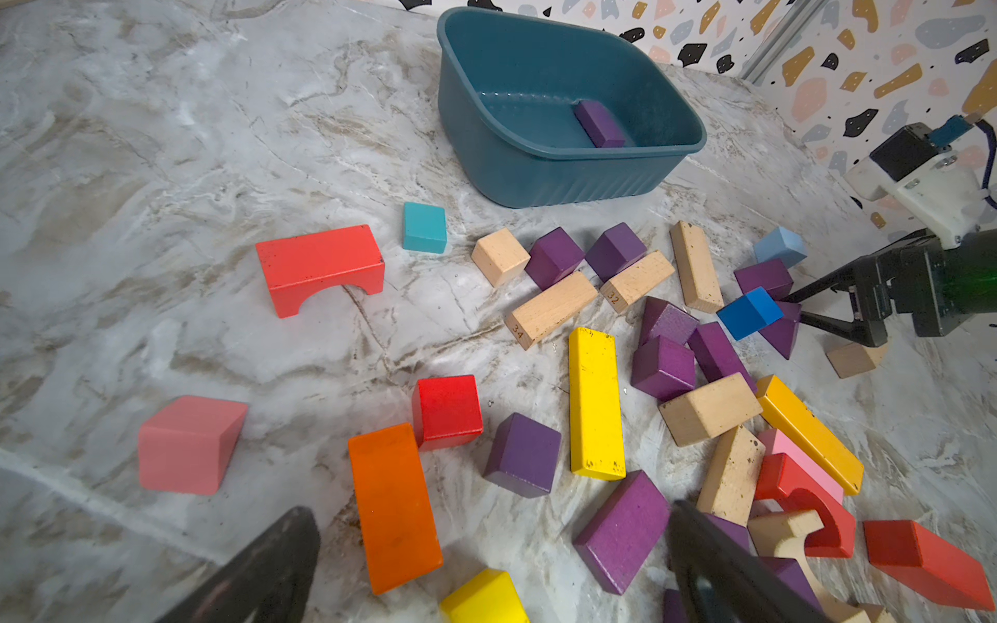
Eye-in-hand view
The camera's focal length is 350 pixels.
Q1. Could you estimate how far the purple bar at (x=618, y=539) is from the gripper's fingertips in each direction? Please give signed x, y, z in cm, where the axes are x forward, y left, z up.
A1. 9.1, -6.6, -5.9

